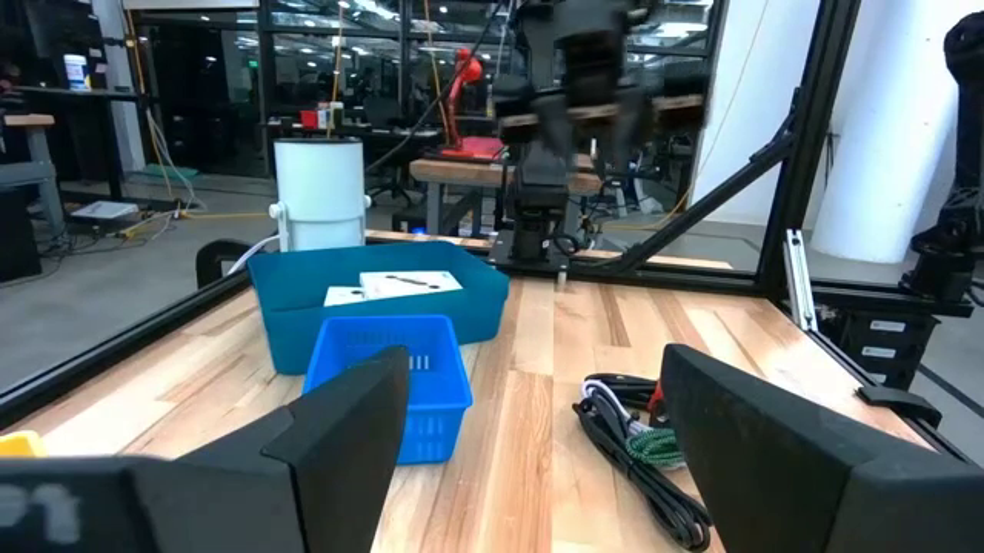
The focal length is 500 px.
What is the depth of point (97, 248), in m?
3.35
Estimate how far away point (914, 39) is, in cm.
299.8
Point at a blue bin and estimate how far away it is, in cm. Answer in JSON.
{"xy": [295, 275], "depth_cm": 60.1}
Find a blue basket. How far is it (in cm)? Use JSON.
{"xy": [354, 337], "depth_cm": 45.4}
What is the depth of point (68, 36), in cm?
338.1
